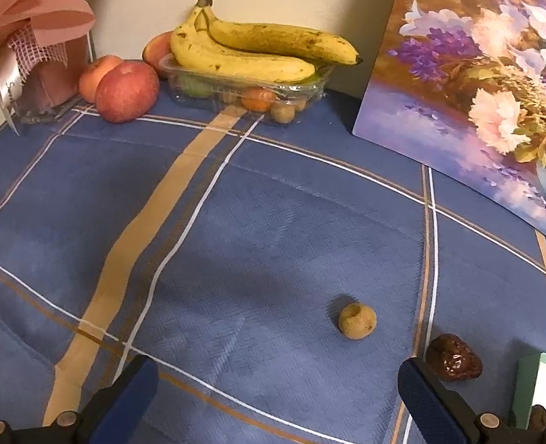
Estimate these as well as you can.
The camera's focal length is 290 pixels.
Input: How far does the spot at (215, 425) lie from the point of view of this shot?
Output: 5.6 in
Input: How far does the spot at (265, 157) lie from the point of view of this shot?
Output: 10.7 in
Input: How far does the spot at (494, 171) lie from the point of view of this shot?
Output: 10.6 in
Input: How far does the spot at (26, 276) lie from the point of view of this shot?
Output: 7.1 in
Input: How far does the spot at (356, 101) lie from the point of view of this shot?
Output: 14.3 in
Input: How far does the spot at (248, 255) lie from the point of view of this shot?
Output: 8.3 in
